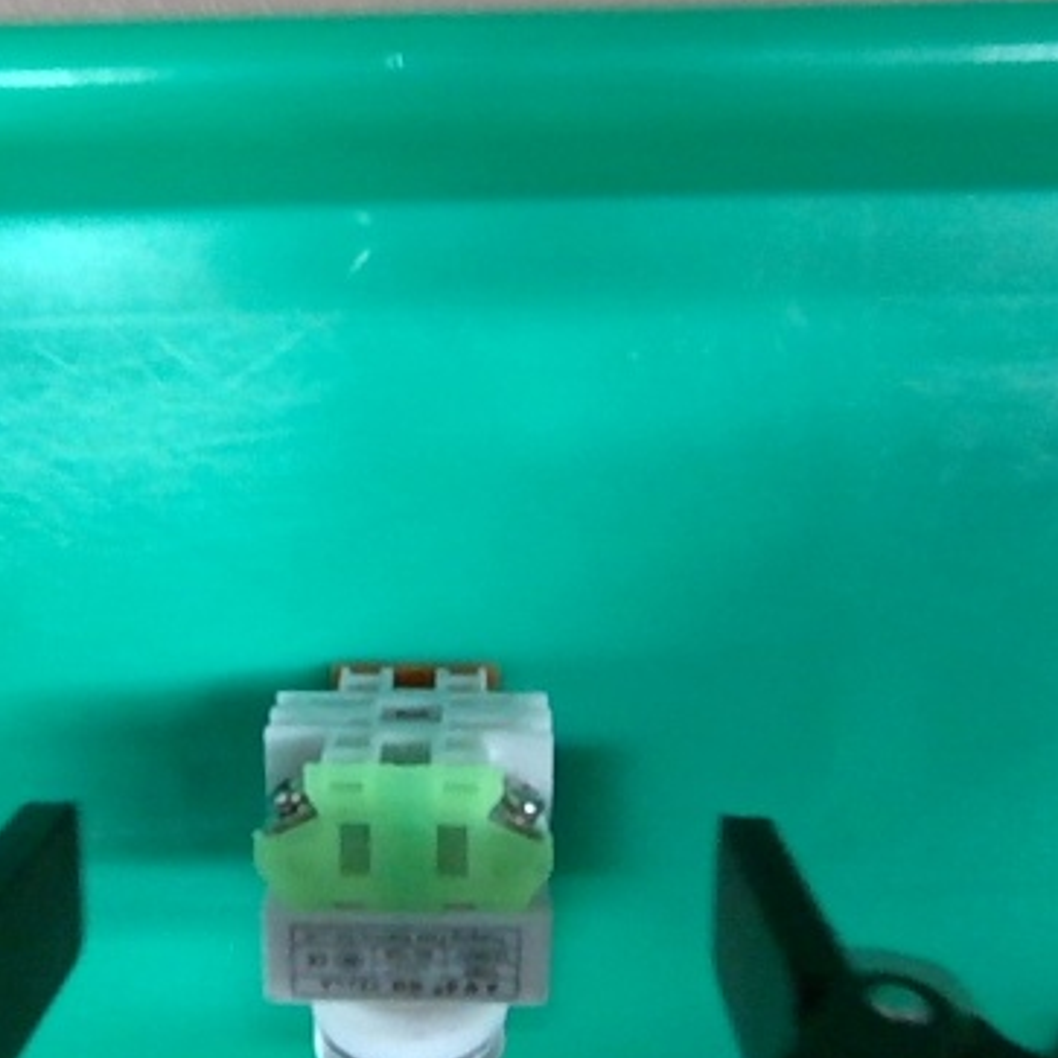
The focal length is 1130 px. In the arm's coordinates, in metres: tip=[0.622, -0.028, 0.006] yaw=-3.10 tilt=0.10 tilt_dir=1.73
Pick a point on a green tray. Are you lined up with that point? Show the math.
Green tray: pixel (872, 400)
Spot straight below the gripper: (399, 885)
Error right in the picture ≈ 0.068 m
Error up in the picture ≈ 0.069 m
Picture right, in the arm's axes = (cos(yaw), sin(yaw)) = (cos(-3.10), sin(-3.10)) = (-0.999, -0.042)
Picture up, in the arm's axes = (-sin(yaw), cos(yaw)) = (0.042, -0.999)
Move = error right × picture right + error up × picture up = 0.068 × (-0.999, -0.042) + 0.069 × (0.042, -0.999) = (-0.065, -0.072) m
New position = tip + move = (0.622, -0.028) + (-0.065, -0.072) = (0.557, -0.100) m
Distance to move = √((-0.065)² + (-0.072)²) = 0.097 m
Lined up (within 0.02 m)? 0.097 ≥ 0.02, so no
